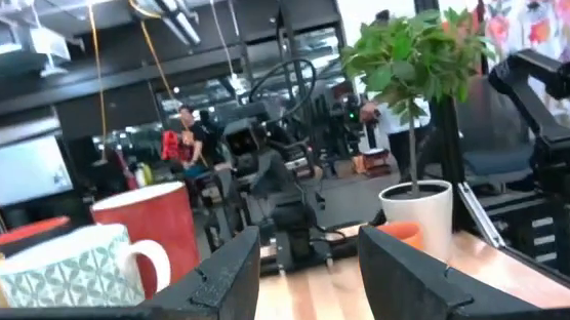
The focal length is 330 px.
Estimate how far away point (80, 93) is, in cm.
473.1
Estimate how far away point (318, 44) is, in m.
4.684
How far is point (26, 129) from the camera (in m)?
4.685
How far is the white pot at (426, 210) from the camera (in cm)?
65.5
